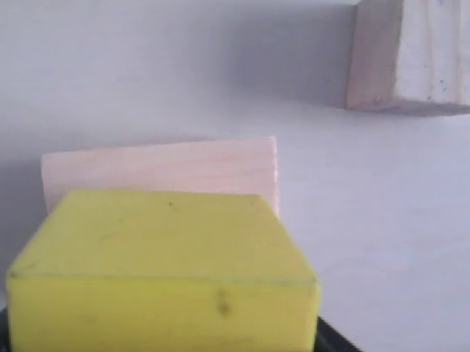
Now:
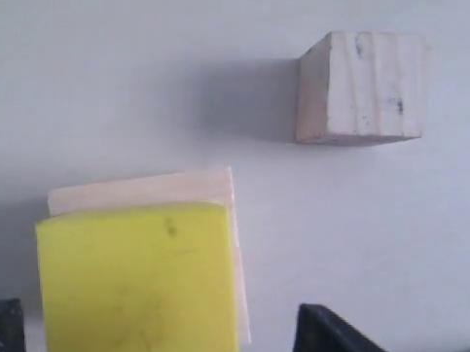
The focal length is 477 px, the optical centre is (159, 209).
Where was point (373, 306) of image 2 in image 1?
[419, 305]
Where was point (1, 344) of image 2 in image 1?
on the gripper
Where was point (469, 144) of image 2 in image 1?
out of view
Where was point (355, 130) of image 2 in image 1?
[429, 97]
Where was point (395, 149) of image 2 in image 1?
[464, 122]
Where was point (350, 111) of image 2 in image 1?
[425, 72]
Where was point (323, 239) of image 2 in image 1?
[368, 225]
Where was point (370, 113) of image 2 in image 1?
[448, 75]
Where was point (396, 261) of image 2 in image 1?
[452, 254]
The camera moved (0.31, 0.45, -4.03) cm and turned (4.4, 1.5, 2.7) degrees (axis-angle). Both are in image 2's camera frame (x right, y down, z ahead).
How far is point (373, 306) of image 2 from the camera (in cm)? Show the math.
Match in image 1: (419, 305)
Lens distortion: small
With the camera's turn undone = (419, 305) rotated by (-4.4, -1.5, -2.7) degrees = (412, 330)
Parallax in x = 412 − 373 = 39 px
Pixels from centre = 412 − 159 = 253 px
Depth = (focal length × move right − pixels from centre × move ahead) / parallax = (477 × 0.31 − 253 × (-4.03)) / 39 = (147.87 − (-1019.59)) / 39 = 1167.46 / 39 = 29.9 cm
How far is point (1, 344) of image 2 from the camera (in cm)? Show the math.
Match in image 1: it moves with the camera, so can't triangulate
Depth ≈ 10.2 cm
